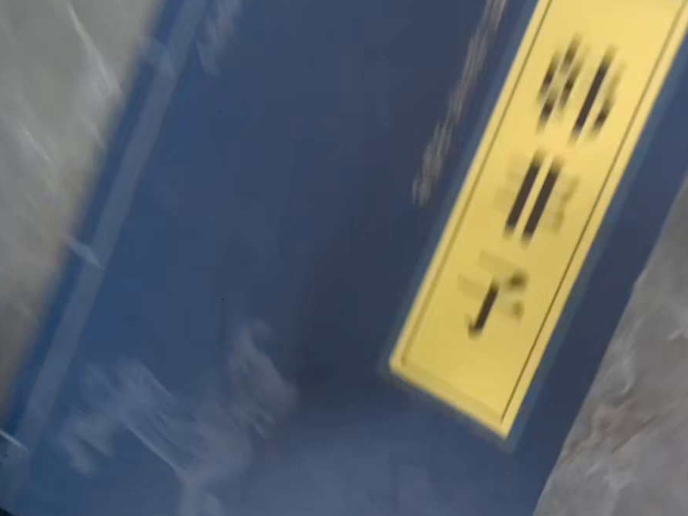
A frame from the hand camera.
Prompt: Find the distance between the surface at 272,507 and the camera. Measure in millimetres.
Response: Depth: 129 mm.

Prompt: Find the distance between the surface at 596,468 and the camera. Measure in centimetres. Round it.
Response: Roughly 11 cm from the viewpoint.

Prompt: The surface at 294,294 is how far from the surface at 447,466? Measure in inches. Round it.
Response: About 2 in apart.

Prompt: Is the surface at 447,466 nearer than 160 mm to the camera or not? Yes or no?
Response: yes

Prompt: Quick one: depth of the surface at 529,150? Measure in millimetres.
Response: The depth is 105 mm.

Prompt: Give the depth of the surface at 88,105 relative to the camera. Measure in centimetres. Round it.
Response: Estimated at 16 cm.

